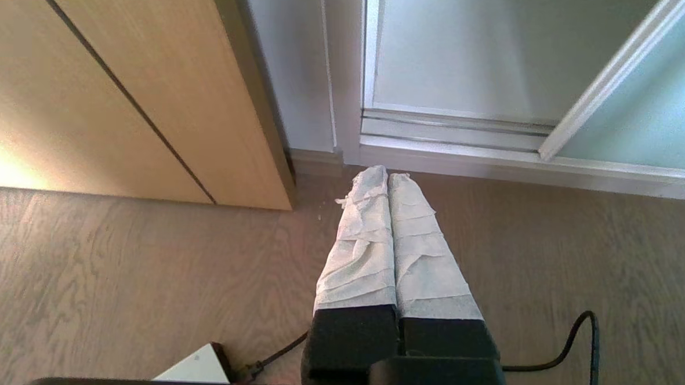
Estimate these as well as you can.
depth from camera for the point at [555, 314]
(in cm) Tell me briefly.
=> The point at [555, 314] lies at roughly 66.7cm from the camera.
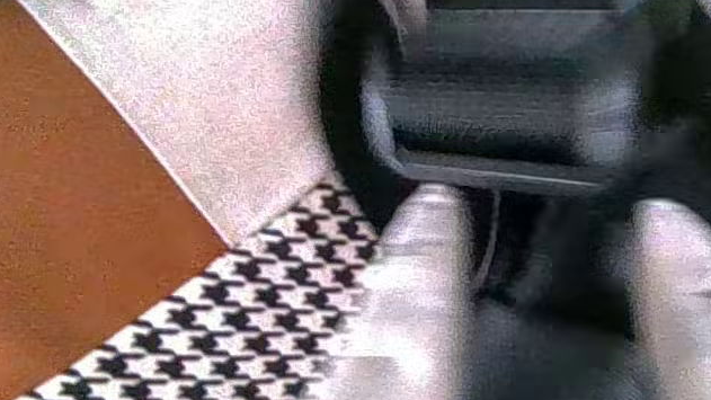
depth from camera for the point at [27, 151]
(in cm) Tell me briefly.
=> The point at [27, 151] lies at roughly 41.0cm from the camera.
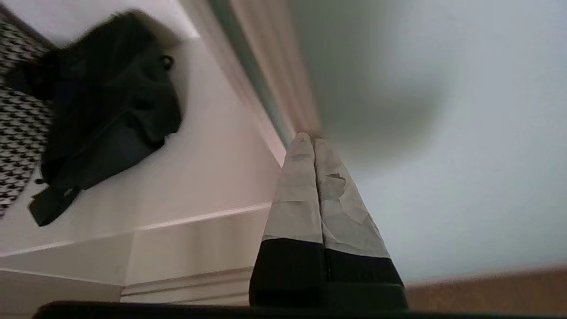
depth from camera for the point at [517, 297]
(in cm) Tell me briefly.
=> The point at [517, 297] lies at roughly 74.9cm from the camera.
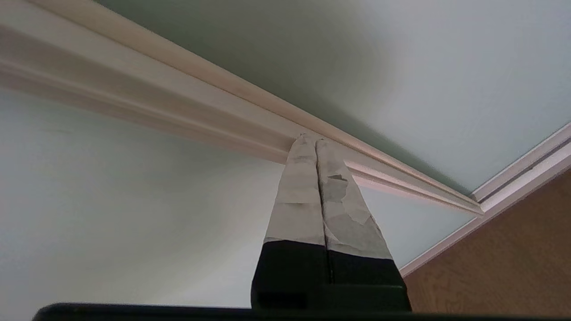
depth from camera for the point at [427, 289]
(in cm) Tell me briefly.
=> The point at [427, 289] lies at roughly 70.1cm from the camera.
